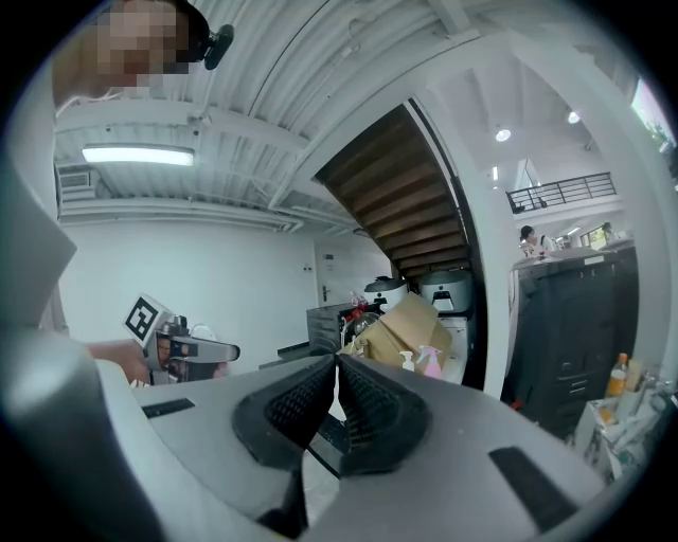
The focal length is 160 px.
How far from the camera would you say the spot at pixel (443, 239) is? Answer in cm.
The camera is 212.3 cm from the spot at pixel (443, 239).
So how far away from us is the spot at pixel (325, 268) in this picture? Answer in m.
The depth is 3.470 m.
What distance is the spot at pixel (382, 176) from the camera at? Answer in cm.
About 164.8 cm.
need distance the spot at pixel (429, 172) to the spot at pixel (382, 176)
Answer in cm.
52.3 cm or so.
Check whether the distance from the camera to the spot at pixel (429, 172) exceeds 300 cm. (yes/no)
No.
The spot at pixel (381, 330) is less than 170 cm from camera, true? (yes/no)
Yes.
